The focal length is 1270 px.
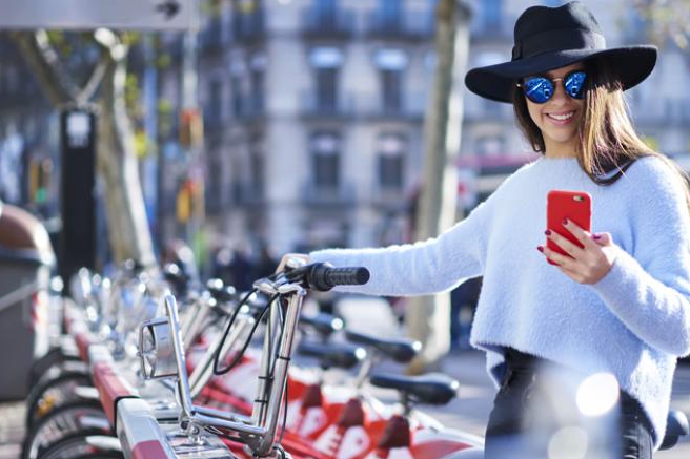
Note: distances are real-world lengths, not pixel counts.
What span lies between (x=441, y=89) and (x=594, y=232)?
10.9 metres

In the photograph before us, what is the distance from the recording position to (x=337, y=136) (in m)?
51.2

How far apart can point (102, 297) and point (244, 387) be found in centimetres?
207

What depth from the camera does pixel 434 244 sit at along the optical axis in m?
3.45

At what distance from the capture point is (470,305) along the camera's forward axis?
21452 mm

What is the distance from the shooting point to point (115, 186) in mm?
19961

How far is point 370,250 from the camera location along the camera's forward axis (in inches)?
141

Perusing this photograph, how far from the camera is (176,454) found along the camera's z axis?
3075mm

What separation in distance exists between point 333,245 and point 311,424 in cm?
4407

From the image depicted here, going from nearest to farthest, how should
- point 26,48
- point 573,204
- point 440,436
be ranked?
point 573,204 → point 440,436 → point 26,48

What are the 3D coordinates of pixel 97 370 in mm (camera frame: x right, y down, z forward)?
(-936, 532, 4798)

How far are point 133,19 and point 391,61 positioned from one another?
144 ft

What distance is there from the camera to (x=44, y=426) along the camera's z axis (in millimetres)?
5480

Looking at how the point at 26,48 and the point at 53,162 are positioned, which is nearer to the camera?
the point at 26,48

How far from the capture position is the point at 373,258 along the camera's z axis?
3522 mm

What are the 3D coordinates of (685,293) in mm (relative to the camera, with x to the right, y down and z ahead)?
(711, 134, 2670)

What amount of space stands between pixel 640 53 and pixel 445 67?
1069 centimetres

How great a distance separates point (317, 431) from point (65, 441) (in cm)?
110

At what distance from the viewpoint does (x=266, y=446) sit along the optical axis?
3115 millimetres

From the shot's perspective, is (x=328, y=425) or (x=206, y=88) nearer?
(x=328, y=425)

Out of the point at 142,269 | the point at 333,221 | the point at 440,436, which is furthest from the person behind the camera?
the point at 333,221

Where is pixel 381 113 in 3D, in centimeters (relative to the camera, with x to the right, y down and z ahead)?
(146, -466, 5120)

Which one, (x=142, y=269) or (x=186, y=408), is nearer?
(x=186, y=408)
